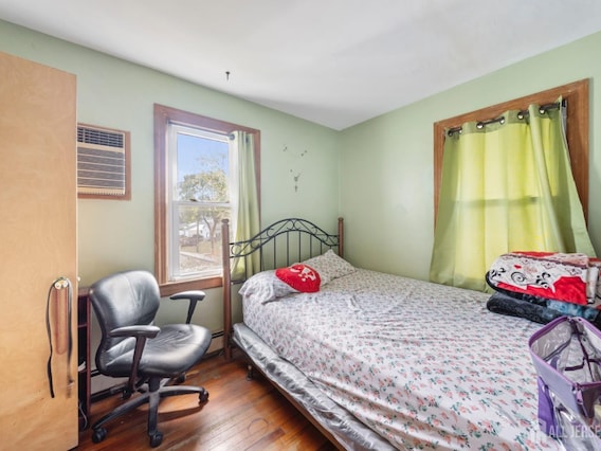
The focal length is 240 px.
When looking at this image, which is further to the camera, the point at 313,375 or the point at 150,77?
the point at 150,77

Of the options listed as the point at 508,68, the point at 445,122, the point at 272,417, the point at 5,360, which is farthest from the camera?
the point at 445,122

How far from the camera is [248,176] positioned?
2509 mm

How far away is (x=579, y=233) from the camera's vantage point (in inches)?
65.6

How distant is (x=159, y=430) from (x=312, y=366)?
3.34 ft

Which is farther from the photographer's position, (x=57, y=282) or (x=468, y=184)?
(x=468, y=184)

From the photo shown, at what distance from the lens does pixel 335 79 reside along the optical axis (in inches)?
87.1

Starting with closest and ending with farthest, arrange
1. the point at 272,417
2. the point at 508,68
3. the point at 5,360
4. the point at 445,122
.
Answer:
1. the point at 5,360
2. the point at 272,417
3. the point at 508,68
4. the point at 445,122

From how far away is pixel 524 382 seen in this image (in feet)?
3.09

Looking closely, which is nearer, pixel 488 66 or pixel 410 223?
pixel 488 66

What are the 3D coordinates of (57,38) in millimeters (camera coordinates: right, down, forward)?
(-1695, -1307, 1732)

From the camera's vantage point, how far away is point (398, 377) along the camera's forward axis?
3.42 feet

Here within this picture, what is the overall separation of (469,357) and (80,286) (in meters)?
2.44

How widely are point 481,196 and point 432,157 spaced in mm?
621

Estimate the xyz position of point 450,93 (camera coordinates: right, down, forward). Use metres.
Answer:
(1.46, -1.28, 2.36)

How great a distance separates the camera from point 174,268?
224cm

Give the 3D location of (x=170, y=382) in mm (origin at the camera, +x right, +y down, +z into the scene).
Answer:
(-1036, 1258, 1976)

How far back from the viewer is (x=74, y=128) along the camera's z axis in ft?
4.55

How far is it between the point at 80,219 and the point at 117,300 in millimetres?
675

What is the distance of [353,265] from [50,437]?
2926mm

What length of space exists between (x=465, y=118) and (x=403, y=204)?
0.98 meters

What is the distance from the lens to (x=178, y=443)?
4.67 feet

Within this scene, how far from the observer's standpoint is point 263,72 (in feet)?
6.93
